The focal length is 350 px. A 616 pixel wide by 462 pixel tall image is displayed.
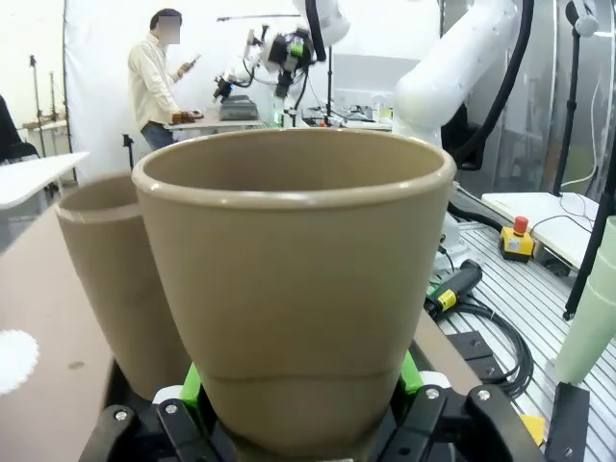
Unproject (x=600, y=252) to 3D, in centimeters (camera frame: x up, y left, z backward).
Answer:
(-2.5, -40.1, -35.5)

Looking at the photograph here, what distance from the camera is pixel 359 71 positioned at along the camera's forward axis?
2057mm

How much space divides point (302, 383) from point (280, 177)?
0.070 meters

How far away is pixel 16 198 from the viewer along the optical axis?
2.304ft

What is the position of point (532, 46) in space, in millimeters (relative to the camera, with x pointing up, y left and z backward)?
(1633, -1975, -2264)

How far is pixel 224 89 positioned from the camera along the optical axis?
80.25 inches

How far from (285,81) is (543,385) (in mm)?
724

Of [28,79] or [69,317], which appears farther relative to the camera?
[28,79]

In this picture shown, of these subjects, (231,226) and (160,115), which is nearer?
(231,226)

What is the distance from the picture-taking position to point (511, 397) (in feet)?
1.284

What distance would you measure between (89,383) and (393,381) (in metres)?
0.274

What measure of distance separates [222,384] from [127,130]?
9.283 feet

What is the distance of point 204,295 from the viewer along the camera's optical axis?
0.214 feet

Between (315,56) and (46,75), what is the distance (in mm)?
5081

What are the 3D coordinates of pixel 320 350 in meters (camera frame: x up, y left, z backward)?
(-0.024, -0.003, -0.070)

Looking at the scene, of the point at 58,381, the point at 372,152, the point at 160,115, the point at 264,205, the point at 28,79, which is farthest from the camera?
the point at 28,79

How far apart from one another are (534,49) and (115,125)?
354.2cm

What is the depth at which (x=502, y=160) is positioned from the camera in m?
3.045

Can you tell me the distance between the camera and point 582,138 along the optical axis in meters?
1.959

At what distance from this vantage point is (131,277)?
0.174m

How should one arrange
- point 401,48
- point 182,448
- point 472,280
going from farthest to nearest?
1. point 401,48
2. point 472,280
3. point 182,448

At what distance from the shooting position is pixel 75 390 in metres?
0.233

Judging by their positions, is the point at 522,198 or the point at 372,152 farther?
the point at 522,198
